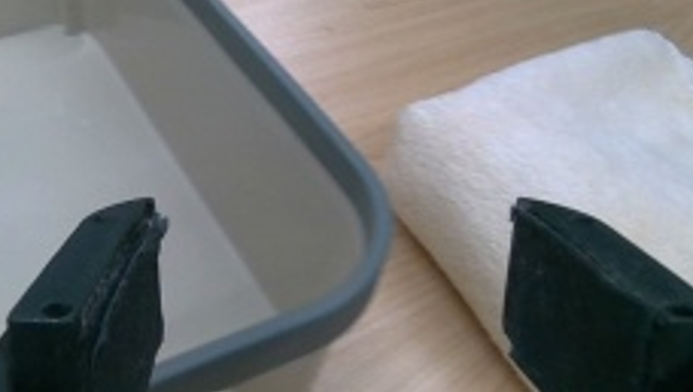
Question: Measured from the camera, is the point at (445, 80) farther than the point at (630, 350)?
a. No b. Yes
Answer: b

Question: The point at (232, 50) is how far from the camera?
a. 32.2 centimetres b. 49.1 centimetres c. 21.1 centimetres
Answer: c

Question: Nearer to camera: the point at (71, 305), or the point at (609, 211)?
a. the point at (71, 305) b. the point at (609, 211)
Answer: a

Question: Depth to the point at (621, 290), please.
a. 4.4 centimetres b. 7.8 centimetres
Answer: b

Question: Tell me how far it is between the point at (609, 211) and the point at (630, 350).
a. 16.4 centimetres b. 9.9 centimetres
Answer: a

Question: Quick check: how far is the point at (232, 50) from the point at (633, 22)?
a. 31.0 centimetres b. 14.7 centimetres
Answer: a

